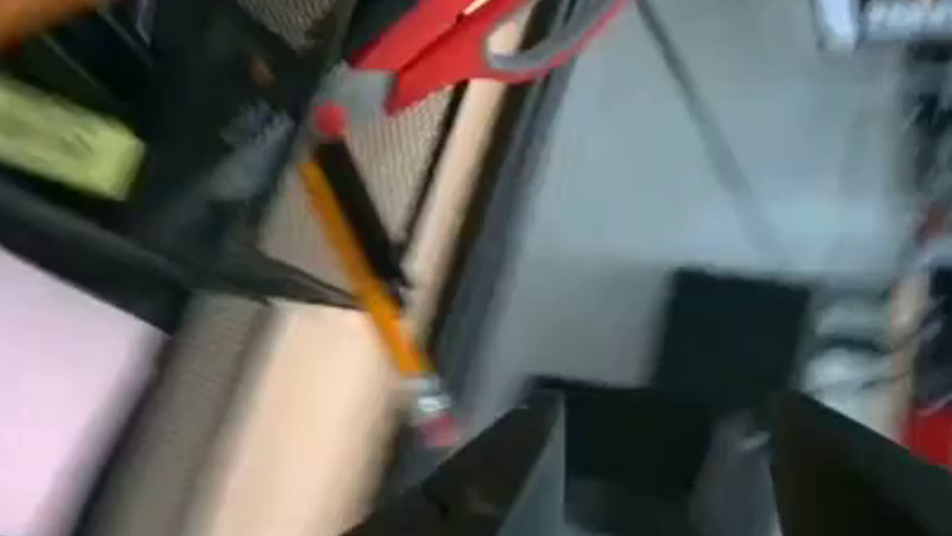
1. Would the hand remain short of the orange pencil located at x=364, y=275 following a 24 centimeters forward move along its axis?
No.
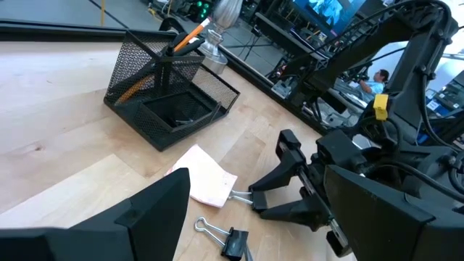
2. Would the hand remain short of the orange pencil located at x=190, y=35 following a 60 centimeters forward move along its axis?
No.
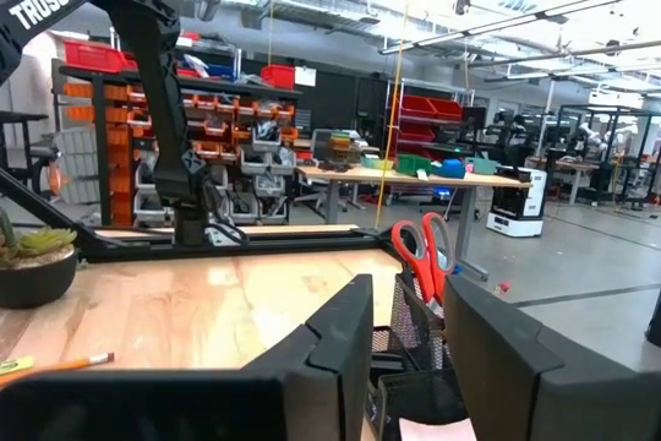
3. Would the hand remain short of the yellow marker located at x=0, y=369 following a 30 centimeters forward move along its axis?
No.
